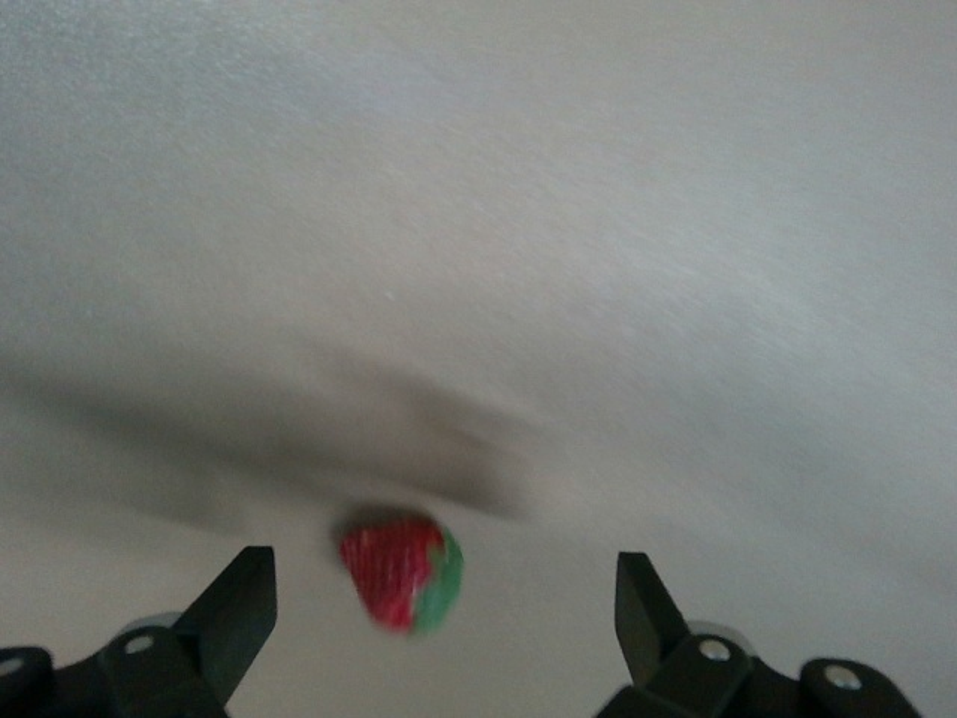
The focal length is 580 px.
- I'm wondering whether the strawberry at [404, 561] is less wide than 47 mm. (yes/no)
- yes
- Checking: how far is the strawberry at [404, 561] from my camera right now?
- 17 cm, roughly.
